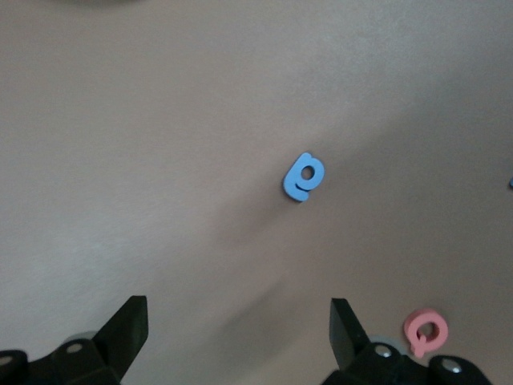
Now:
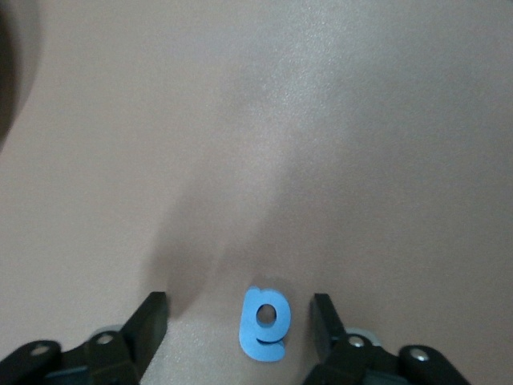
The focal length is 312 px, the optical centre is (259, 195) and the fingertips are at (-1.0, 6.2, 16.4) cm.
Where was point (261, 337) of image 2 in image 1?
[299, 183]
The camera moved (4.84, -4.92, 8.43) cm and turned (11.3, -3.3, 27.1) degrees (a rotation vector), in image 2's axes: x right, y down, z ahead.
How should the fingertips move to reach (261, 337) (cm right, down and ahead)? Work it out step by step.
Same point in image 1: (299, 183)
Lens distortion: small
With the camera's turn undone = (299, 183) rotated by (-11.3, 3.3, -27.1) degrees = (321, 221)
Parallax in y = 221 − 337 = -116 px
Pixels from centre = 221 − 195 = 26 px
Depth = (focal length × move down − pixels from centre × move ahead) / parallax = (312 × (-4.92) − 26 × 8.43) / (-116) = (-1535.04 − 219.18) / (-116) = -1754.22 / (-116) = 15.1 cm
Right of the camera = (x − centre x) × depth / focal length = (261 − 259) × 15.1 / 312 = 0.1 cm
Down from the camera = (y − centre y) × depth / focal length = (337 − 195) × 15.1 / 312 = 6.9 cm
Offset = (right, down, depth) − fingertips = (0.1, 6.9, 15.1) − (-1.0, 6.2, 16.4) = (1.1, 0.7, -1.3) cm
Would closing now pinch that exact spot? yes
